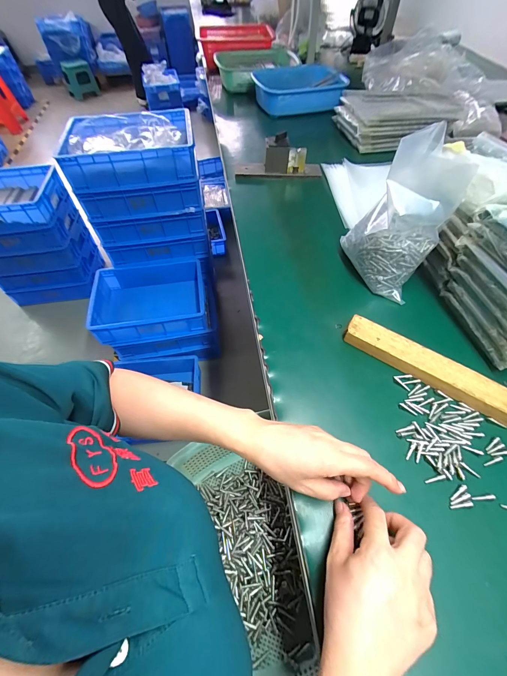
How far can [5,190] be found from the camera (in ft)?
4.06

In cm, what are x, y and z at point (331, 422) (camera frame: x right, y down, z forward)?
(9.9, 10.8, 37.3)

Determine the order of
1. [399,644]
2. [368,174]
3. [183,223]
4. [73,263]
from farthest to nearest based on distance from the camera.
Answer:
[73,263] → [183,223] → [368,174] → [399,644]

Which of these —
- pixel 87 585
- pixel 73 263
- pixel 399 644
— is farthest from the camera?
pixel 73 263

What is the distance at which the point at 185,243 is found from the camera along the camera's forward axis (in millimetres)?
1141

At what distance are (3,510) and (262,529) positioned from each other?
0.33m

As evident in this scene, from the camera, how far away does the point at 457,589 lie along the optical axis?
278 millimetres

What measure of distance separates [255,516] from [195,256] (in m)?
1.00

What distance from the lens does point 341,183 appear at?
0.74 m

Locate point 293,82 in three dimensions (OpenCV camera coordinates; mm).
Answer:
(124, -787, 902)

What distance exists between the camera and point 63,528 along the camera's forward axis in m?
0.16

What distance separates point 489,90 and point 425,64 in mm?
216

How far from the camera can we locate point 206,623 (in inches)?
6.86

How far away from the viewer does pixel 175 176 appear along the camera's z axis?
0.94m

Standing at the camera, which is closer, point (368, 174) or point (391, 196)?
point (391, 196)

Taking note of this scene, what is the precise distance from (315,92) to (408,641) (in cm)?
118.3

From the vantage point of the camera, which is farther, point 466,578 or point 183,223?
point 183,223

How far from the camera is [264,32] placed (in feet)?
3.50

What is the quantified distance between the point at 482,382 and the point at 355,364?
0.16 m

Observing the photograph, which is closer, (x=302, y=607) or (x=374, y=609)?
(x=374, y=609)

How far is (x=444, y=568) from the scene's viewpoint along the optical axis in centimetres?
28.8

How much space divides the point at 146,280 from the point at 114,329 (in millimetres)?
303

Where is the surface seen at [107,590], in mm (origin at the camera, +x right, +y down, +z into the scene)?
(-76, 131, 152)
